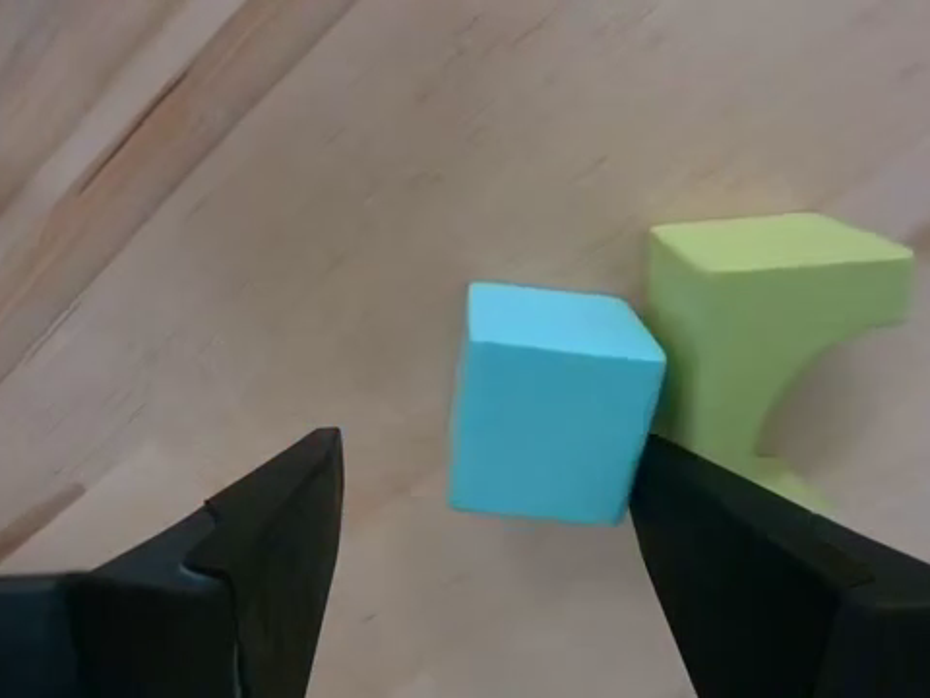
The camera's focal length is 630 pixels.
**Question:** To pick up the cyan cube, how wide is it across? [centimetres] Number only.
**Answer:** 3.0

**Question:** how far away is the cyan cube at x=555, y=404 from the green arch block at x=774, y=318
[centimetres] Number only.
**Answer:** 3.4

